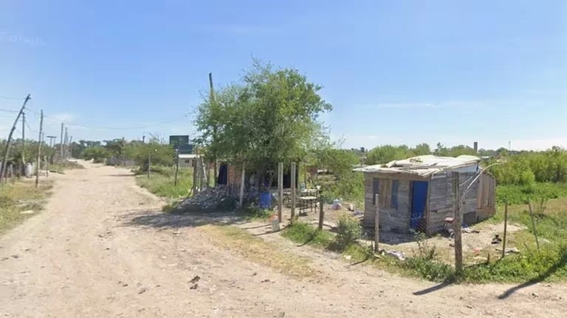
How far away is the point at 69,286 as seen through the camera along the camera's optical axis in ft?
24.6

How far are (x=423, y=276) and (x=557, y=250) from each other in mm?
3416

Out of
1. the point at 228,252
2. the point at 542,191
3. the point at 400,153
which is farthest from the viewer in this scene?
the point at 400,153

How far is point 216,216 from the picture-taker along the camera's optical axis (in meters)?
15.9

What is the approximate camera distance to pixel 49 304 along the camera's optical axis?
21.5ft

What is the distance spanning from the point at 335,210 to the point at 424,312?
11.5m

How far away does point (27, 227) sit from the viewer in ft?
43.4

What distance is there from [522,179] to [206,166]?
2379 centimetres

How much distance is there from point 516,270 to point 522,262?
0.44 meters

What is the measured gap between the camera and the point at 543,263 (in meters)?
8.29

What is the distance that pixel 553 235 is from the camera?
12.5 meters

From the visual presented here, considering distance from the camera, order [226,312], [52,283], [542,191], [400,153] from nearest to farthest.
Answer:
[226,312] → [52,283] → [542,191] → [400,153]

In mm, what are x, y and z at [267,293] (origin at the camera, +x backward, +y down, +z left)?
(-7074, 2309, 268)

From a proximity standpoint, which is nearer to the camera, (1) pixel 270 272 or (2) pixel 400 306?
(2) pixel 400 306

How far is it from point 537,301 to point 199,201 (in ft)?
46.1

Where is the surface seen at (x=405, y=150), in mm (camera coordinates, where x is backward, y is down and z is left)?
(-47125, -991, -13895)

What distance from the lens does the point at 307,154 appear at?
19078 millimetres

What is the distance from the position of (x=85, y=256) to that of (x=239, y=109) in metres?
8.88

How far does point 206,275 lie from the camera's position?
8.19 meters

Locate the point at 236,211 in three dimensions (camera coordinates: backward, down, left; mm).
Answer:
(-17094, 2172, 1961)

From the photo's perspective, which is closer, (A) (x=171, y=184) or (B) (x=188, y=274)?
(B) (x=188, y=274)

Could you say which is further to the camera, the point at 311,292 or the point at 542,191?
the point at 542,191

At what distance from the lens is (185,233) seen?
12.6 meters
